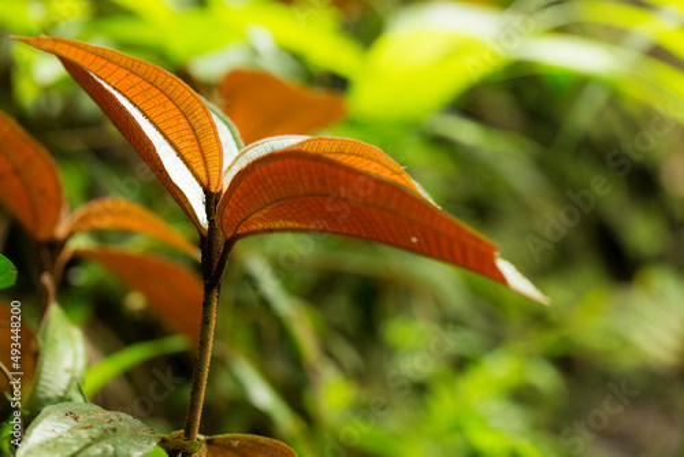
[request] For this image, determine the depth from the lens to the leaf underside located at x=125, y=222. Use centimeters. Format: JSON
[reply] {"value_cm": 41.4}
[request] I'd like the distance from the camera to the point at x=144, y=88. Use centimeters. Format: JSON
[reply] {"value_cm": 29.8}
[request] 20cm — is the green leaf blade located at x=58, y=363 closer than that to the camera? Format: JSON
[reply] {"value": false}
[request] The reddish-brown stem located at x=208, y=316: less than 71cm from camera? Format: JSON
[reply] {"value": true}
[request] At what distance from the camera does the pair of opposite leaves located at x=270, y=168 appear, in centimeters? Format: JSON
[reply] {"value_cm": 27.7}
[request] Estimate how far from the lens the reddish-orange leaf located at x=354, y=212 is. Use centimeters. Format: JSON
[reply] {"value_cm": 28.2}
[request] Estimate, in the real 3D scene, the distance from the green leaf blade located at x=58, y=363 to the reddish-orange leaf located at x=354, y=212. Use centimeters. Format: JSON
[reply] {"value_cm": 14.3}
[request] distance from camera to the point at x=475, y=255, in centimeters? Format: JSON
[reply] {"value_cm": 27.3}
